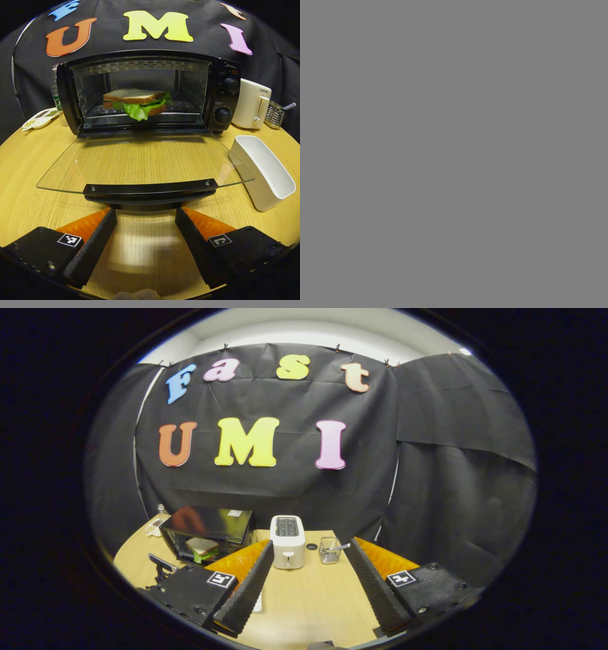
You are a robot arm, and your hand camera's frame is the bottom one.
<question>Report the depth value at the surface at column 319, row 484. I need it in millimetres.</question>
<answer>~836 mm</answer>
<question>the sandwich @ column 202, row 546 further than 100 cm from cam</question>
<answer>no</answer>
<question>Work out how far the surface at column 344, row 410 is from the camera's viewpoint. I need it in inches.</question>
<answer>~30.3 in</answer>
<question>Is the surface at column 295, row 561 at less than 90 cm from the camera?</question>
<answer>yes</answer>
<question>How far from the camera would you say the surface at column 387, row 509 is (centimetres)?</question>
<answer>~90.2 cm</answer>
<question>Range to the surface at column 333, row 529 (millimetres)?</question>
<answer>~902 mm</answer>
